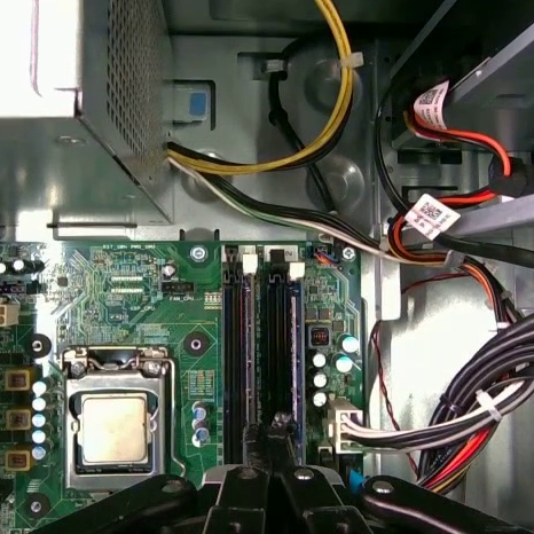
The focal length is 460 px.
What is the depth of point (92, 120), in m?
0.09
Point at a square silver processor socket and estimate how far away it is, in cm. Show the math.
Pixel: (115, 433)
Edge pixels: (112, 394), (113, 464)
Size in the image = √((113 − 112)² + (464 − 394)²) = 70 px
True size ≈ 3.3 cm
Depth = focal length × true size ÷ size in the image = 460 × 3.3 ÷ 70 = 21.7 cm
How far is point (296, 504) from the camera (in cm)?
9.8
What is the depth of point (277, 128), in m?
0.24
